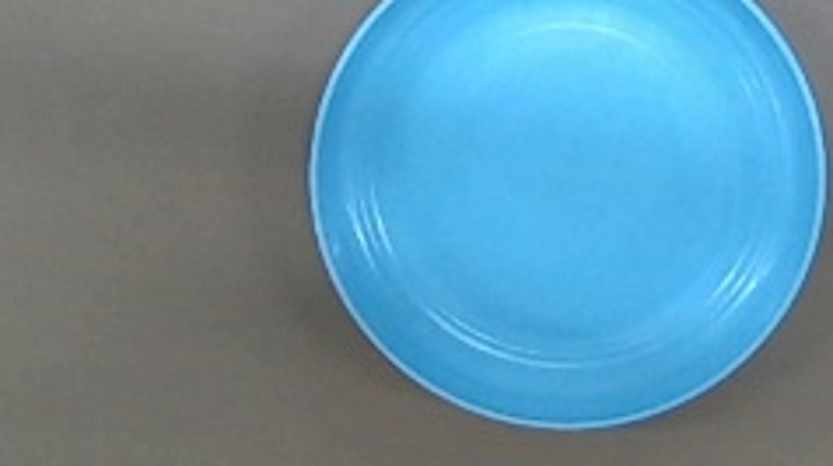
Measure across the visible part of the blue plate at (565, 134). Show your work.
Actual span ≈ 19.7 cm
Edges: (313, 176), (824, 176)
Span in pixels = 824 - 313 = 511 px
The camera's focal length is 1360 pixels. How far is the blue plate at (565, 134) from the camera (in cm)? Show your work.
Depth = focal length * actual span / span in pixels = 1360 * 19.7 / 511 = 52.4 cm
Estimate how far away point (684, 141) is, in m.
0.539
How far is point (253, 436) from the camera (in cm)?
55.8
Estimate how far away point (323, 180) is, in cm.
52.2
